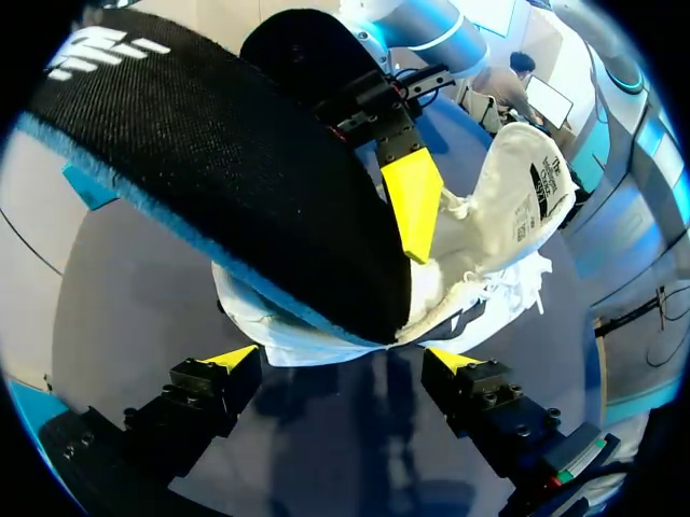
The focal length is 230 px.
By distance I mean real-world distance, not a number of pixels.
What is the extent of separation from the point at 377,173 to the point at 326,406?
0.912 feet

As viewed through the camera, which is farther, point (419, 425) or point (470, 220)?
point (419, 425)

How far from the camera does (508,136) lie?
3.41 inches

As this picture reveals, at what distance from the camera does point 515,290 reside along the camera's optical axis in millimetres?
138

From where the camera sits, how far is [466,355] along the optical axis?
181 mm

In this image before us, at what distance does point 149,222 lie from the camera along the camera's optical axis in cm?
24.0

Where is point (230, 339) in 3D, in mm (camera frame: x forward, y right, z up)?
(180, -102, -69)

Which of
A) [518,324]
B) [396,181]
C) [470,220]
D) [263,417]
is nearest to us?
[396,181]

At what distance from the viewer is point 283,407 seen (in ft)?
0.512

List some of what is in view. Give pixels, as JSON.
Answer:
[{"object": "insole", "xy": [215, 162]}]

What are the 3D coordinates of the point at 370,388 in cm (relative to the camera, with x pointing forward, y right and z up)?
(16.8, 2.3, -10.3)

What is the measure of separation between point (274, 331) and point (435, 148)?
0.381m

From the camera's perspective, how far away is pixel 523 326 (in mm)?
193

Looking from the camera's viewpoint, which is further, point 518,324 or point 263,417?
point 518,324

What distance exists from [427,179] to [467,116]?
59.3cm

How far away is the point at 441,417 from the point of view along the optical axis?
0.154 m

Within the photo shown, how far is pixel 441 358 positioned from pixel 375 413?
4.00 inches

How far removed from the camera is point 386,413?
0.517 feet
